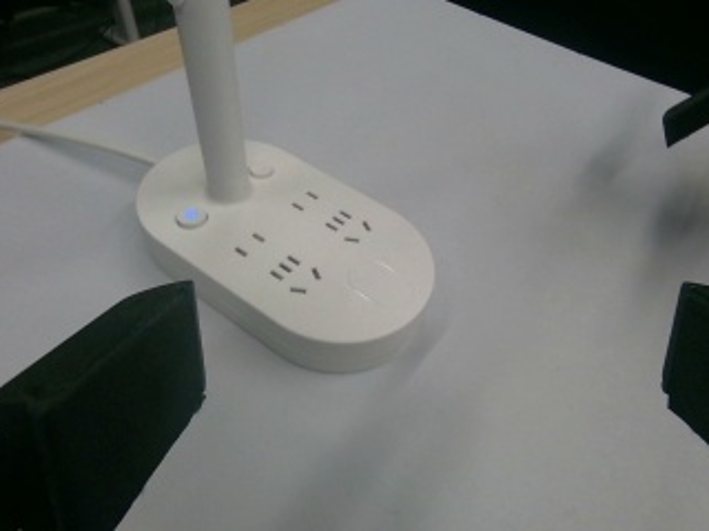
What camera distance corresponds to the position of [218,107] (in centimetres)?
22.7

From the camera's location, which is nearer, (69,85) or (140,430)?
(140,430)

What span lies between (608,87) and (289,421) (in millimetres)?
445

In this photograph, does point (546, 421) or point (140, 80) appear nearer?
point (546, 421)

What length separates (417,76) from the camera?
1.444ft

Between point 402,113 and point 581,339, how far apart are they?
0.764 ft

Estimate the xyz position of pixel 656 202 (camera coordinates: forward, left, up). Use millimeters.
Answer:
(354, -234, 49)

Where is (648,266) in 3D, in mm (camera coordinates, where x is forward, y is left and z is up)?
(310, -198, -1)

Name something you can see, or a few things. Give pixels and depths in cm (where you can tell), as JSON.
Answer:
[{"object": "white cable", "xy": [27, 131]}, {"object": "small lit blue button", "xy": [189, 220], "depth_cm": 25.9}]

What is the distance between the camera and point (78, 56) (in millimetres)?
1529

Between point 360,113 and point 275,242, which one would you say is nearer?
point 275,242

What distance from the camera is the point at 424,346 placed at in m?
0.258

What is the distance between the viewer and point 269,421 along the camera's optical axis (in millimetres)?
227

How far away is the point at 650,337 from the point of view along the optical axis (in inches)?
10.77

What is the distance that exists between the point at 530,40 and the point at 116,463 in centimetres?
56.7

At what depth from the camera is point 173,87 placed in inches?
15.59

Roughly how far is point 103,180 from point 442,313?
23.3 centimetres

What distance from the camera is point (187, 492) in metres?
0.205
